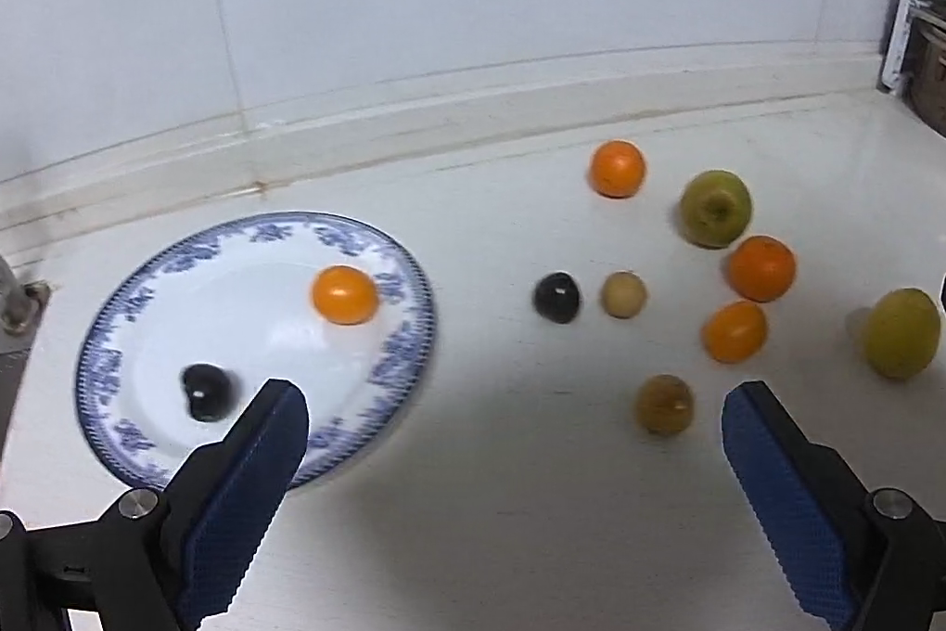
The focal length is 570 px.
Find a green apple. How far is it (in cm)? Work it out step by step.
Pixel: (714, 207)
Edges: (702, 248), (727, 172)
Apparent span = √((727 − 702)² + (248 − 172)²) = 80 px
Physical span ≈ 5.1 cm
Depth = focal length × physical span / apparent span = 570 × 5.1 / 80 = 36.3 cm
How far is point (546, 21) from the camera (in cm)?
44.5
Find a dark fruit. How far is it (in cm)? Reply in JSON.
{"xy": [207, 391], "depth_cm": 24.1}
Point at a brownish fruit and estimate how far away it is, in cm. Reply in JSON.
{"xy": [663, 405], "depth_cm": 24.1}
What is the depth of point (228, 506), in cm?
7.1
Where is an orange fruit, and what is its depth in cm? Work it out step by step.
Pixel: (343, 295)
Edges: (345, 265), (345, 326)
Apparent span = 326 − 265 = 61 px
Physical span ≈ 3.3 cm
Depth = focal length × physical span / apparent span = 570 × 3.3 / 61 = 30.8 cm
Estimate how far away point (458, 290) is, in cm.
33.4
